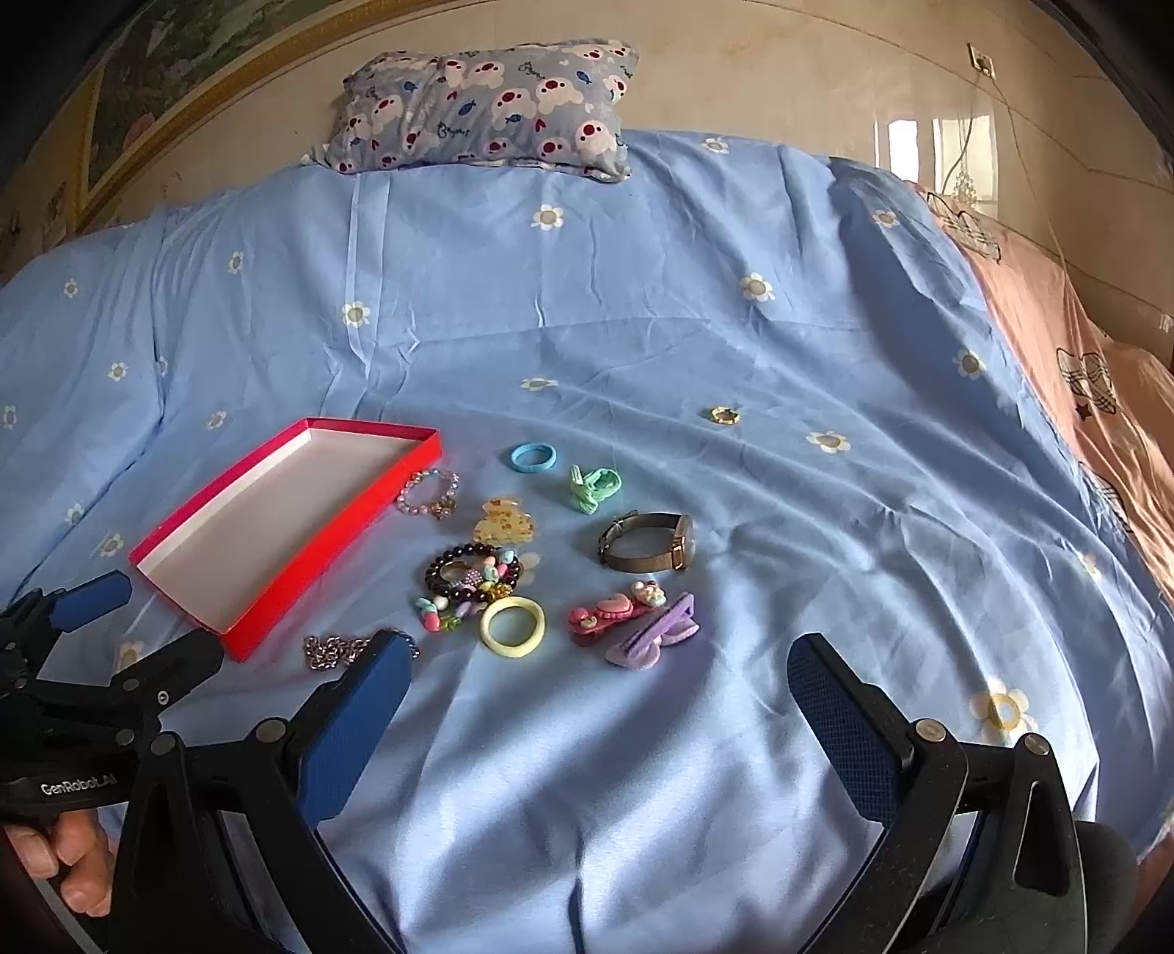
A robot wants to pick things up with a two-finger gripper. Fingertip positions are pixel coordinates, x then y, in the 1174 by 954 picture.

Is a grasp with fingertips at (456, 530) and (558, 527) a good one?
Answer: Yes

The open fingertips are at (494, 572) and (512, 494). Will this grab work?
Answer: No

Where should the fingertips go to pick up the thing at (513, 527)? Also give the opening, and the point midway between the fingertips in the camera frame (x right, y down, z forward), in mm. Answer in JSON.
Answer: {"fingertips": [[444, 537], [565, 519]], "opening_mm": 88, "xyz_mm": [-64, 17, 312]}

